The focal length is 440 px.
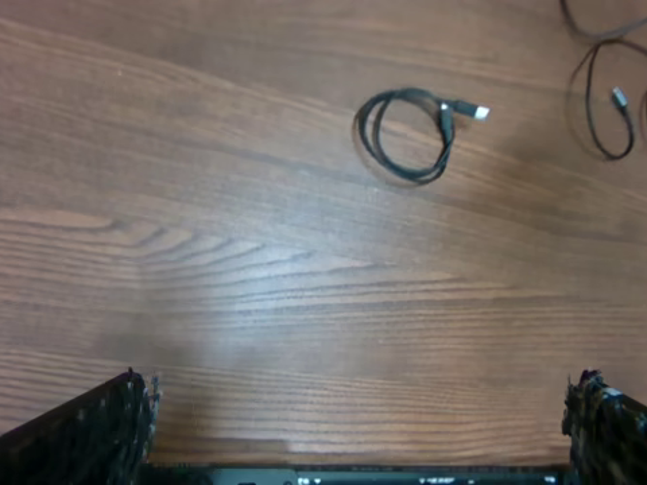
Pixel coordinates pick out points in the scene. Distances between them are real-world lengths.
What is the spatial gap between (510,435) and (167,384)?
372 millimetres

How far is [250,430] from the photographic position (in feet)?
1.362

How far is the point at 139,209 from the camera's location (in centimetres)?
41.7

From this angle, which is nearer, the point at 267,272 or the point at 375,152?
the point at 267,272

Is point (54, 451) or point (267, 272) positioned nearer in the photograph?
point (54, 451)

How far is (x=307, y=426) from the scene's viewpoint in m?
0.428

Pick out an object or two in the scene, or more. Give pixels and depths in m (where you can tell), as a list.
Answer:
- coil [407, 131]: 0.497 m
- dark rail [364, 474]

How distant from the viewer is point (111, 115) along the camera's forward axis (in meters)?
0.422

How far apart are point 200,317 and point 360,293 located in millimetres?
159

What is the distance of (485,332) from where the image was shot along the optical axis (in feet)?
1.605

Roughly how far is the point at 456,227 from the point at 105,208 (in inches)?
14.13

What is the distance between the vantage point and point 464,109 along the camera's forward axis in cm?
48.7

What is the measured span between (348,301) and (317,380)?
8.5 cm

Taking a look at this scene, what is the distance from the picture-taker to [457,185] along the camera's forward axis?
19.83 inches

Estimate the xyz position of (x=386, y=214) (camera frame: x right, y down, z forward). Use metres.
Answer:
(0.070, -0.030, 0.477)

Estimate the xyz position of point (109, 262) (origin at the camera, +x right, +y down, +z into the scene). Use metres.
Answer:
(-0.188, 0.017, 0.406)

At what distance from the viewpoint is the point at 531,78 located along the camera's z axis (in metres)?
0.553

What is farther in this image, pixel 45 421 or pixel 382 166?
pixel 382 166
